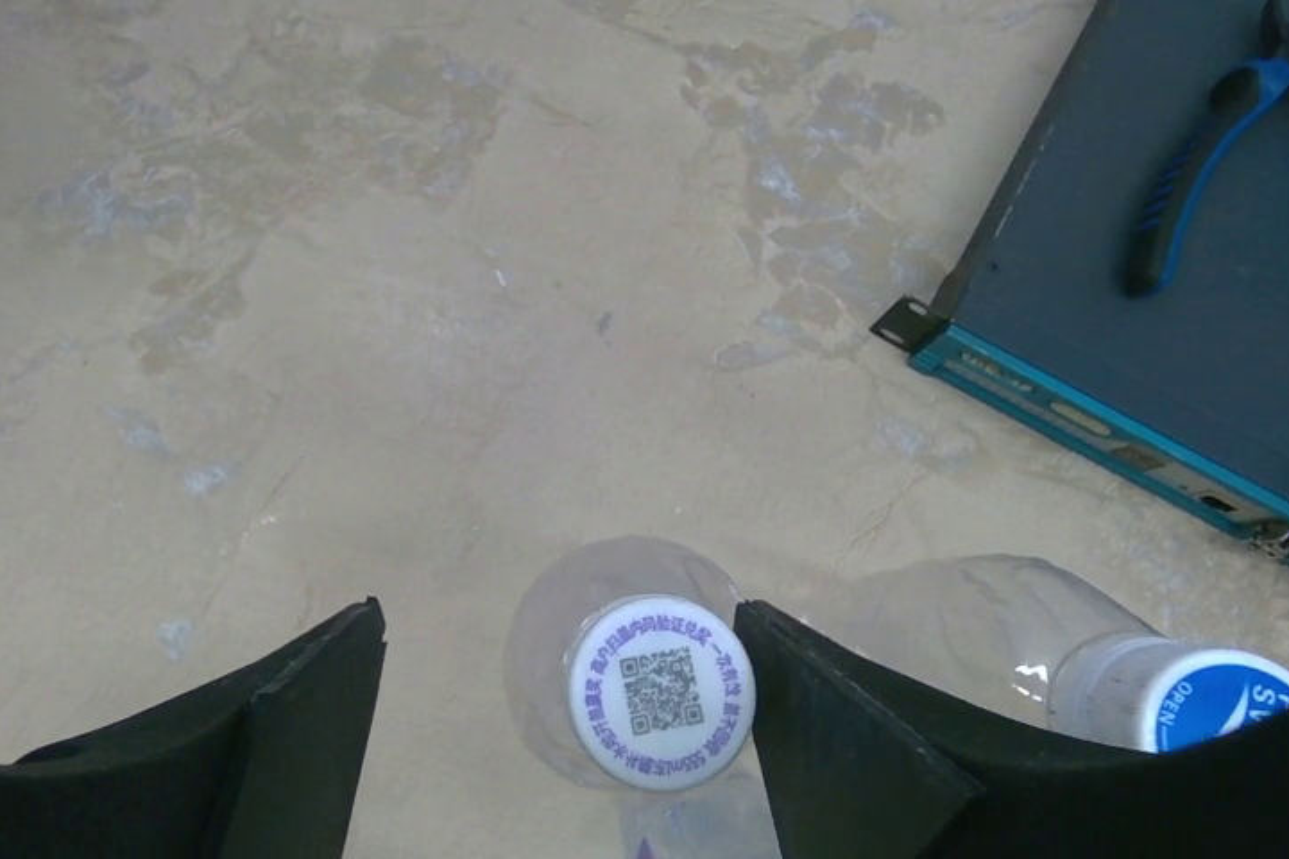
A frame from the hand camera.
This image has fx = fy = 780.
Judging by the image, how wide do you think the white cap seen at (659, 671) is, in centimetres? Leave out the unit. 2.8
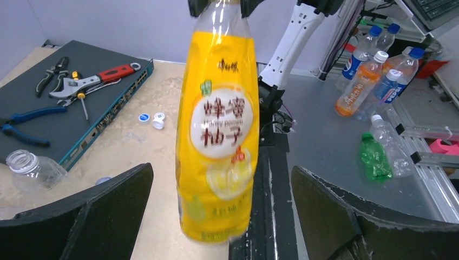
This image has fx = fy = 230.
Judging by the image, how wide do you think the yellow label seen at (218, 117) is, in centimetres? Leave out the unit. 6.6
